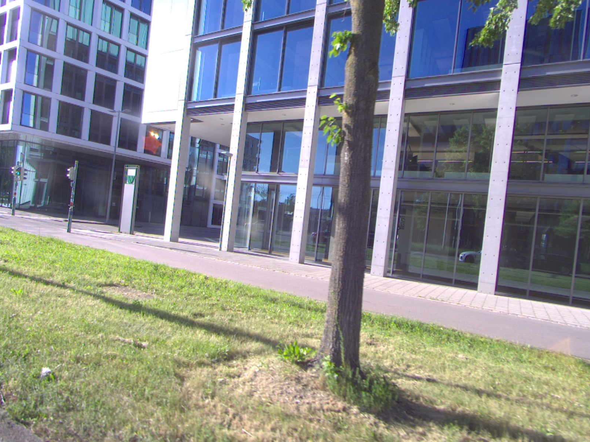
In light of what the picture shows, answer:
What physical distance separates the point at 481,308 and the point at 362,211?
7.98m

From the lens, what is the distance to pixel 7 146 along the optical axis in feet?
117

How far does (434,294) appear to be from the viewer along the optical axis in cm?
1082

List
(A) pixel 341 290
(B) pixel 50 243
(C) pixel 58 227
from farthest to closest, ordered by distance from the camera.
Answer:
(C) pixel 58 227 > (B) pixel 50 243 > (A) pixel 341 290

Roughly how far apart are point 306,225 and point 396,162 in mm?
4599

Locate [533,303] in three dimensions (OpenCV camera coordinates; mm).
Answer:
(7107, 2383, 10803)

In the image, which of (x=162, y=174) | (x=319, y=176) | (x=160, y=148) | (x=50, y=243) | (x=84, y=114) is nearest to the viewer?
(x=50, y=243)

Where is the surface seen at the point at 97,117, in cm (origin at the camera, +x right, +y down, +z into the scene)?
(-1915, -962, 3551)

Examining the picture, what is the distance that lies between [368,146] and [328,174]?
47.8 ft

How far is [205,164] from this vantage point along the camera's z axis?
162ft

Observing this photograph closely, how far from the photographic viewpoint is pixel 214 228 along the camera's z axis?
1991 inches

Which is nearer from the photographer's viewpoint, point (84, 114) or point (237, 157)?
point (237, 157)

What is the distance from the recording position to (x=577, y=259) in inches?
491

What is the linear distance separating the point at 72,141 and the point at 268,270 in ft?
99.0

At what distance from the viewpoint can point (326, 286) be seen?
10.7 meters

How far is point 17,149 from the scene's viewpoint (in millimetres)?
34855

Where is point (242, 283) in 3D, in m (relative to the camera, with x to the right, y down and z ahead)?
(-1.34, 1.54, 9.23)

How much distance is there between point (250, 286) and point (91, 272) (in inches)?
137

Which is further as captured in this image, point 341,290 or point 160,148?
point 160,148

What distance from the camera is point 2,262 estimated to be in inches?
282

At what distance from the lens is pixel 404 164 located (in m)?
15.8

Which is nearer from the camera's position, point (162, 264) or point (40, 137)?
point (162, 264)

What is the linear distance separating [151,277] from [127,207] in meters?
16.1
